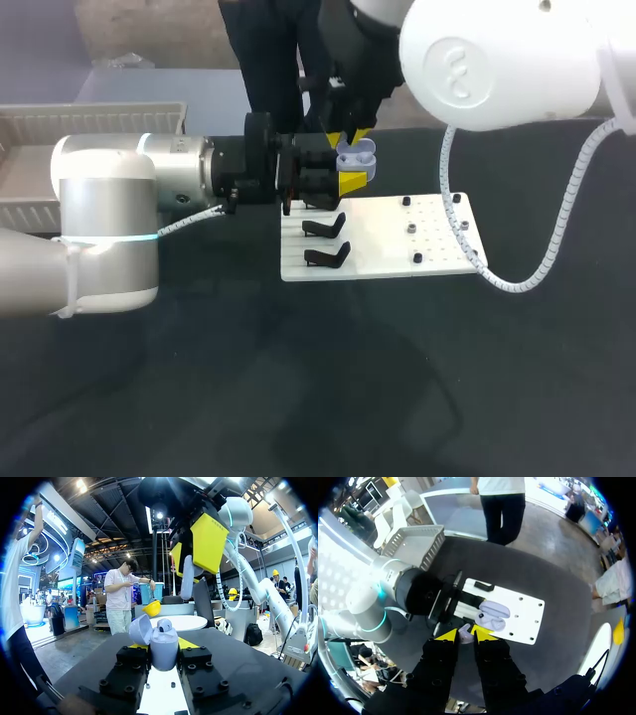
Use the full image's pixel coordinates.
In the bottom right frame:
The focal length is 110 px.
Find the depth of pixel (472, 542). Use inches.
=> 16.0in
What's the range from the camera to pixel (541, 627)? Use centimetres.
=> 29.2cm
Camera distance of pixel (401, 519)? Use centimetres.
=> 89.0cm
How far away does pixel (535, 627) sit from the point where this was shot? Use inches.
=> 11.5in
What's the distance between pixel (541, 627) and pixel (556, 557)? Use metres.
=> 1.355m
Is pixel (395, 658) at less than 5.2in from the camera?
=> no
